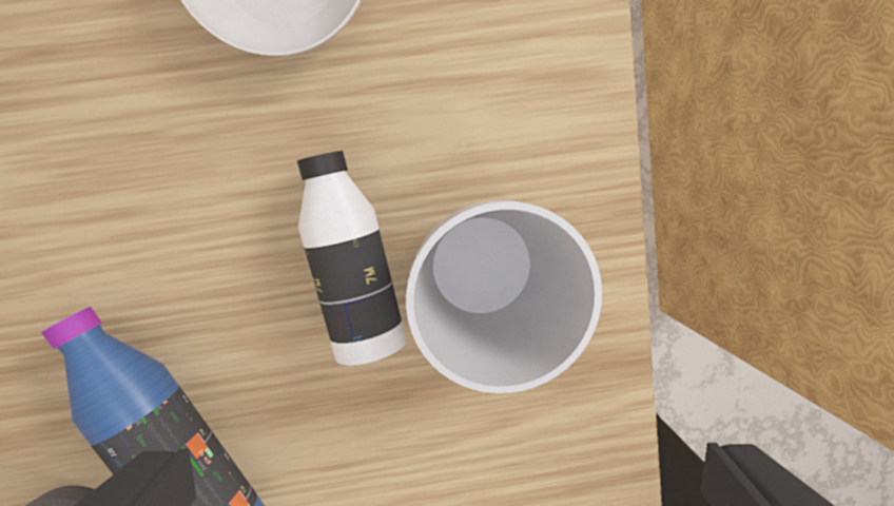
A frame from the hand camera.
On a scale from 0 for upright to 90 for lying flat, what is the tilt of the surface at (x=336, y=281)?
about 75 degrees
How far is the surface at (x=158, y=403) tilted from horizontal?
about 61 degrees
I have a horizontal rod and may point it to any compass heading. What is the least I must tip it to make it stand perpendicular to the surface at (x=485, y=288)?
about 90 degrees
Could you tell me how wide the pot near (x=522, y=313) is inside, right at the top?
about 100 mm
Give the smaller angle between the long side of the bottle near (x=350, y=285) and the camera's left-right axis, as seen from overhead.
about 77 degrees
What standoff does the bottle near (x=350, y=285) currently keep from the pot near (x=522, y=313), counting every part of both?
about 18 mm
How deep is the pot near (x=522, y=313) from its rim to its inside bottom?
about 93 mm
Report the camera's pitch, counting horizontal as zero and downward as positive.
about 79 degrees
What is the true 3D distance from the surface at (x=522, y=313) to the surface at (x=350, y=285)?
about 122 mm
